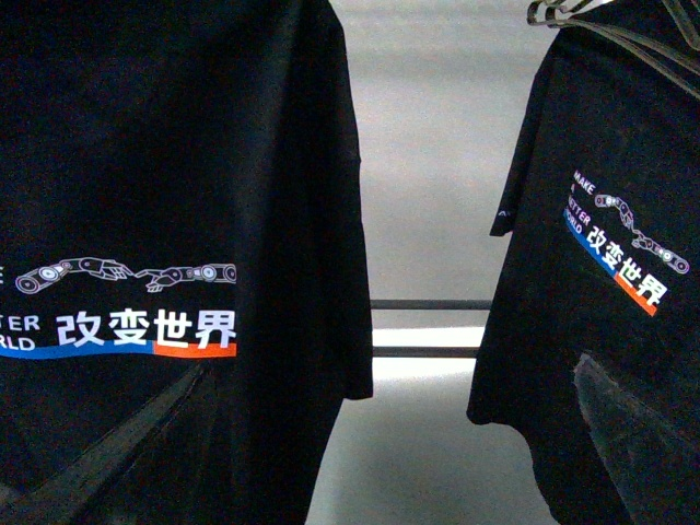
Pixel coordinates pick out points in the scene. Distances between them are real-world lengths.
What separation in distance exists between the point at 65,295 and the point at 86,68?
6.46 inches

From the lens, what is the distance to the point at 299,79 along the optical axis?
24.7cm

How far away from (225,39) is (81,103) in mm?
88

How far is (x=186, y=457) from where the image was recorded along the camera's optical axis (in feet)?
0.282

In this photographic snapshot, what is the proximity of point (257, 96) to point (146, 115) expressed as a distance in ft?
0.207

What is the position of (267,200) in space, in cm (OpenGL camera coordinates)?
(-4.9, 4.0, -25.7)

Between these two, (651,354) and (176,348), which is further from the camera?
(651,354)

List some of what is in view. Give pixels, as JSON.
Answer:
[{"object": "thin wire hanger", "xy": [562, 8]}]

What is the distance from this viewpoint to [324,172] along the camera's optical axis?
0.299m

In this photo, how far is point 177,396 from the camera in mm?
85

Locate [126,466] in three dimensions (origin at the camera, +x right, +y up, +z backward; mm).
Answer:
(-36, -32, -68)

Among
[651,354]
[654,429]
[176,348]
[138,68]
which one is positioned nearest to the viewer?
[654,429]

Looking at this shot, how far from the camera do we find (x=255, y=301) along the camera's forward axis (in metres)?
0.284

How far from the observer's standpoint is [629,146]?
48.8 cm

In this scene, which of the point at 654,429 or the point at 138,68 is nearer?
the point at 654,429

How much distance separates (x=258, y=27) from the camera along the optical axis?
23.3 cm

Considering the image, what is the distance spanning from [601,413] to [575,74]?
584 mm

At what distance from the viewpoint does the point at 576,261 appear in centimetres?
59.7
